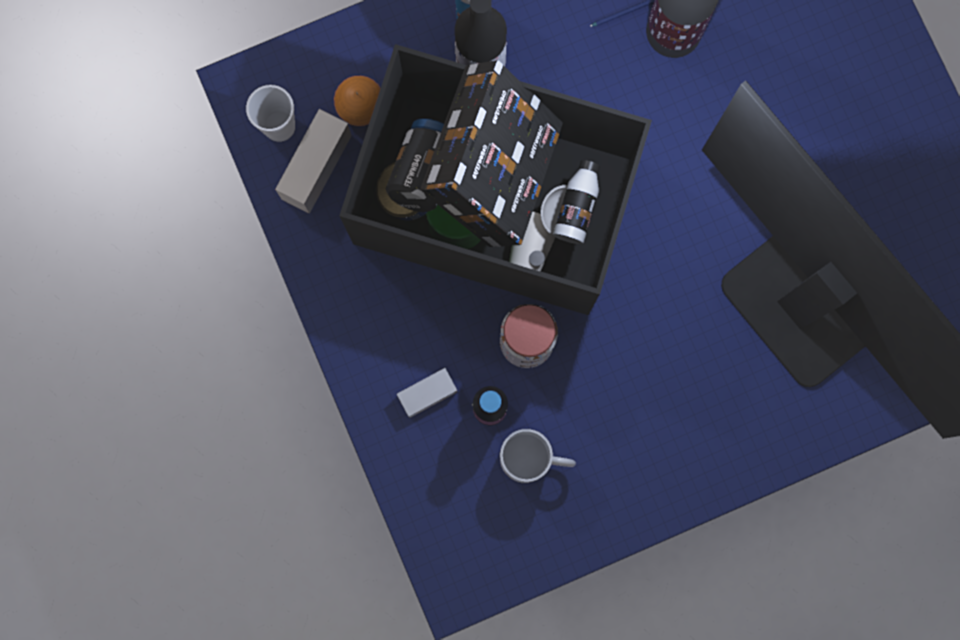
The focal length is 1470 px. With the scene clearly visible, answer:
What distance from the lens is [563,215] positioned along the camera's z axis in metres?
2.15

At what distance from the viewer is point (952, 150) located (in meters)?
2.29

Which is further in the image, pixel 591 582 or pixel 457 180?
pixel 591 582

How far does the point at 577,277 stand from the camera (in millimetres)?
2262

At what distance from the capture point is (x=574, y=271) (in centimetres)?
226.3

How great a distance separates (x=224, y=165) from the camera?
9.916 ft

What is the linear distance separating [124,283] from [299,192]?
0.91 meters

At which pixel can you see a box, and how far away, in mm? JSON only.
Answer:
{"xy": [492, 155], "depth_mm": 2030}

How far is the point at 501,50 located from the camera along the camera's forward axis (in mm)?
2145

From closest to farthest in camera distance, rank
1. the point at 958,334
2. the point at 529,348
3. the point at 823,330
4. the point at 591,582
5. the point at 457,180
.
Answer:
the point at 958,334 < the point at 457,180 < the point at 529,348 < the point at 823,330 < the point at 591,582

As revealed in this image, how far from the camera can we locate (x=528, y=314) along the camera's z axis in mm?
2115

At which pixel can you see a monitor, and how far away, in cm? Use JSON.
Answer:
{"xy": [834, 269], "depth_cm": 198.2}

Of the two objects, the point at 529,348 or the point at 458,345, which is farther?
the point at 458,345

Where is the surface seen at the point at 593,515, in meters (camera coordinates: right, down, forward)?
(0.171, 0.295, 2.217)

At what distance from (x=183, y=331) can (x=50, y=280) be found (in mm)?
293

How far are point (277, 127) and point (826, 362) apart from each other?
92.2cm

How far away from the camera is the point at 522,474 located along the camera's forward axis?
2.22m

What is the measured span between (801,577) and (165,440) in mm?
1298

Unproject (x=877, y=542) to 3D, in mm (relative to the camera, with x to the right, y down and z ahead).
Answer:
(791, 443, 2921)
